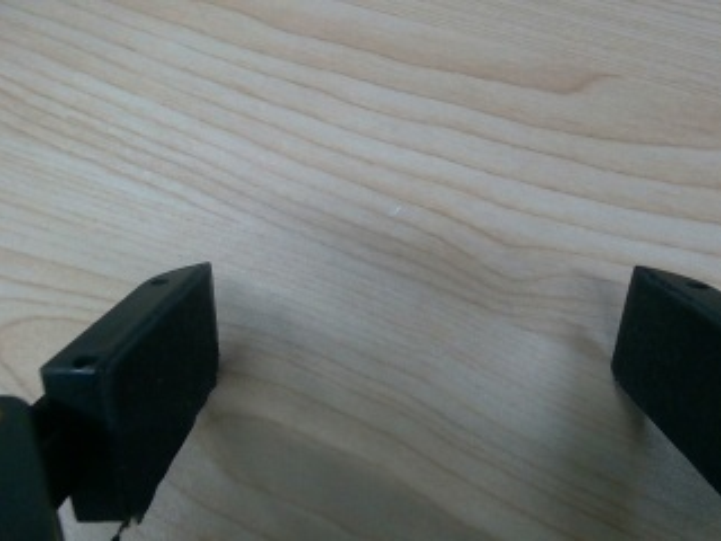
The distance from the camera to the spot at (710, 469) is 69 mm.
Measured from the camera, the spot at (167, 258) is 115 mm away.
The spot at (339, 442) has a depth from the camera of 96 mm.
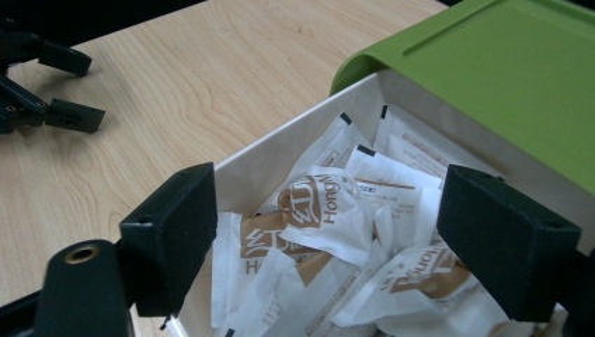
The distance from the camera to the spot at (136, 190) is 243 mm.
Measured from the camera, the spot at (289, 157) is 143 mm away.
The spot at (240, 75) has a depth from the camera of 329 mm.
